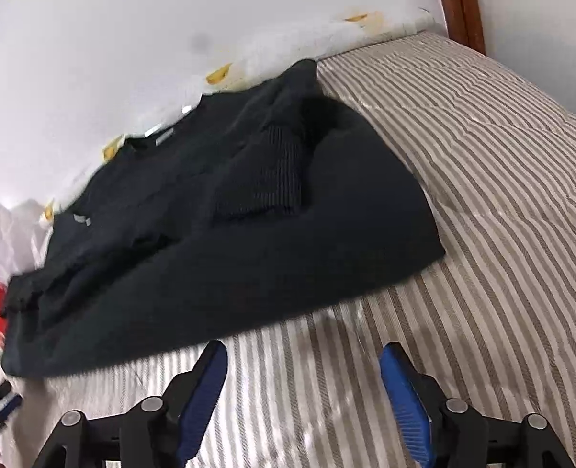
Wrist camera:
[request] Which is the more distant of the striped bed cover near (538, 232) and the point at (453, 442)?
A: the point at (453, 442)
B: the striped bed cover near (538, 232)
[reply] B
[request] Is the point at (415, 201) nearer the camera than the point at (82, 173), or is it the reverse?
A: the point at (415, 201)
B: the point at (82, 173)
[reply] A
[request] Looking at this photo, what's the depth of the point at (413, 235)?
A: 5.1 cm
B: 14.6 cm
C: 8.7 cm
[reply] B
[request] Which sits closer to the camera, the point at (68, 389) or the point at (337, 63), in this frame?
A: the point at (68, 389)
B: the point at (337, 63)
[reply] A
